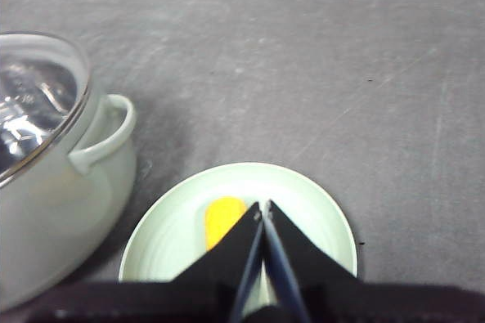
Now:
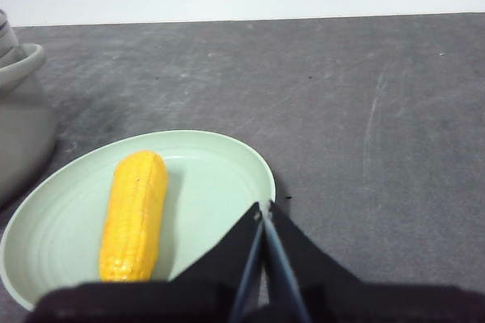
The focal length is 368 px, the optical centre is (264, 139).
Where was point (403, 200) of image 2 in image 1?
[471, 254]
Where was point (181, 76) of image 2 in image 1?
[236, 72]
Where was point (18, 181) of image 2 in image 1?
[116, 219]
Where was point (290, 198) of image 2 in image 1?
[364, 244]
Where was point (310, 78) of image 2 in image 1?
[370, 81]
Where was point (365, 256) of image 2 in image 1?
hidden
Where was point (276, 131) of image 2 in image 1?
[341, 155]
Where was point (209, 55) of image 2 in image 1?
[261, 41]
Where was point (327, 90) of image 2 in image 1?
[389, 101]
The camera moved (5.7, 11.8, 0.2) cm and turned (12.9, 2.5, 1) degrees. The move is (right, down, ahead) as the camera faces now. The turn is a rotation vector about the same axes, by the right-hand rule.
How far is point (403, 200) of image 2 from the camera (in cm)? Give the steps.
In image 1: (471, 254)
Lens distortion: small
With the camera's turn undone = (471, 254) rotated by (-12.9, -2.5, -1) degrees = (473, 345)
Parallax in y = 345 − 200 = 145 px
Pixels from centre = 345 − 139 = 206 px
Depth = (focal length × move down − pixels from centre × move ahead) ÷ parallax = (368 × 11.8 − 206 × 0.2) ÷ 145 = (4342.4 − 41.2) ÷ 145 = 4301.2 ÷ 145 = 29.7 cm
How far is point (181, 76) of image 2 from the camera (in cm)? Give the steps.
In image 1: (236, 72)
Lens distortion: small
With the camera's turn undone = (236, 72) rotated by (-12.9, -2.5, -1) degrees = (220, 156)
Parallax in y = 156 − 76 = 80 px
Pixels from centre = 156 − 139 = 17 px
Depth = (focal length × move down − pixels from centre × move ahead) ÷ parallax = (368 × 11.8 − 17 × 0.2) ÷ 80 = (4342.4 − 3.4) ÷ 80 = 4339 ÷ 80 = 54.2 cm
